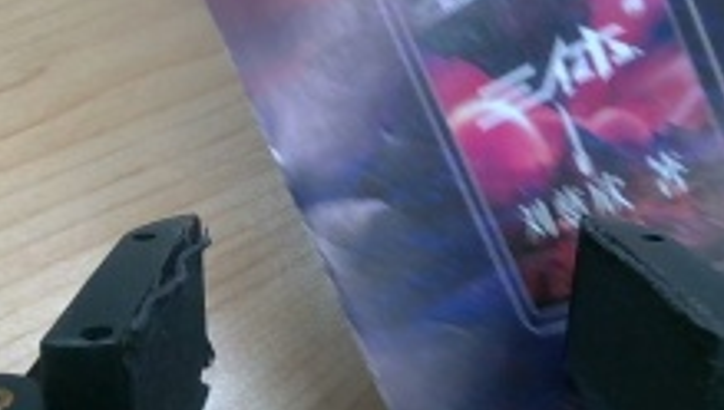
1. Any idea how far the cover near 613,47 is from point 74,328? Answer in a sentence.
distance from the cover near 613,47 to point 74,328 is roughly 8.5 centimeters
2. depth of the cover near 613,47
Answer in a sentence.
Looking through the camera, the cover near 613,47 is about 10.9 centimeters away.
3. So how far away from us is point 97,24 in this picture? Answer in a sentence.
The depth of point 97,24 is 18.8 centimeters.
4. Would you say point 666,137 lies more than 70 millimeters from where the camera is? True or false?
true
